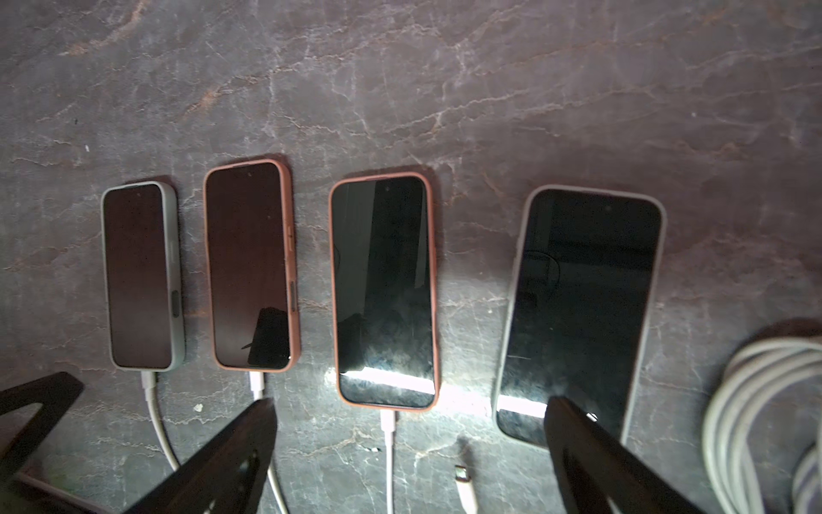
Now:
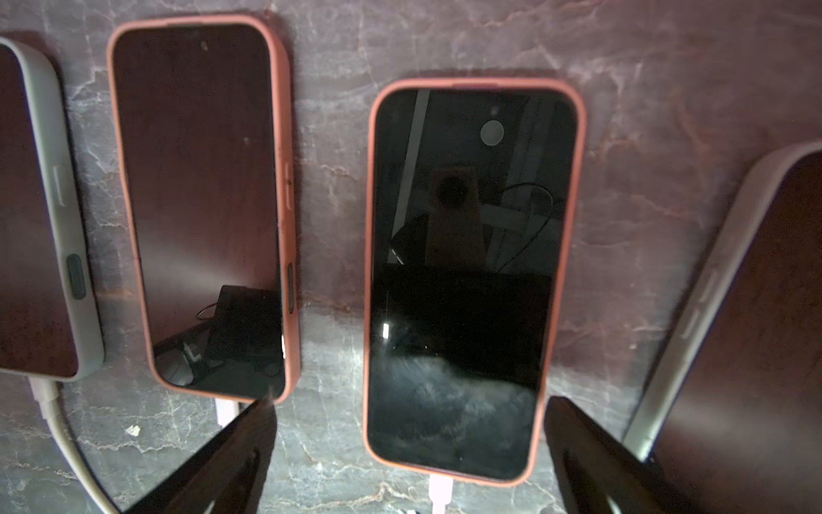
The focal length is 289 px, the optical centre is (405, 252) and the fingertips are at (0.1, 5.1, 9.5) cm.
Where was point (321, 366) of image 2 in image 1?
[313, 346]
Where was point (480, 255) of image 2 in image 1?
[400, 265]
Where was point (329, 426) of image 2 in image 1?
[319, 388]
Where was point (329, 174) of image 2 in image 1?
[312, 230]
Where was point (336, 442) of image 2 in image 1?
[324, 399]
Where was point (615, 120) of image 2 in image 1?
[454, 185]
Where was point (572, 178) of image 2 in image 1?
[428, 220]
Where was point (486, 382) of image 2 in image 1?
[403, 340]
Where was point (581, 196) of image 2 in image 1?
[442, 227]
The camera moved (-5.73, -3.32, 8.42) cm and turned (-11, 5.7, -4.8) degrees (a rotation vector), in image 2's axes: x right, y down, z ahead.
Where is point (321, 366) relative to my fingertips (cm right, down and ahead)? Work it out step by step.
Match in image 1: (313, 346)
Lens distortion: small
Corrected for the turn = (313, 346) rotated by (11, -5.7, 4.8) degrees = (279, 281)
Disparity in y = 281 - 366 = -85 px
Pixels from centre = 281 - 252 = 29 px
Depth = (focal length · move down - pixels from centre · move ahead) / disparity = (289 · (-3.32) - 29 · 8.42) / (-85) = (-959.48 - 244.18) / (-85) = -1203.66 / (-85) = 14.2 cm
Right of the camera ≈ -4.1 cm
Down from the camera ≈ 5.2 cm
From the fingertips = (right, down, depth) - fingertips = (-4.1, 5.2, 14.2) - (0.1, 5.1, 9.5) = (-4.2, 0.1, 4.7) cm
Would the fingertips close on that exact spot? no
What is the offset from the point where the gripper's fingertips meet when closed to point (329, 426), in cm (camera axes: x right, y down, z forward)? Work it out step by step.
Match in image 1: (319, 388)
Lens distortion: small
Corrected for the turn = (319, 388) rotated by (11, -5.7, 4.8) degrees = (285, 320)
Disparity in y = 320 - 426 = -106 px
Pixels from centre = 320 - 252 = 68 px
Depth = (focal length · move down - pixels from centre · move ahead) / disparity = (289 · (-3.32) - 68 · 8.42) / (-106) = (-959.48 - 572.56) / (-106) = -1532.04 / (-106) = 14.5 cm
Right of the camera ≈ -3.8 cm
Down from the camera ≈ 8.2 cm
From the fingertips = (right, down, depth) - fingertips = (-3.8, 8.2, 14.5) - (0.1, 5.1, 9.5) = (-3.9, 3.1, 5.0) cm
Would the fingertips close on that exact spot? no
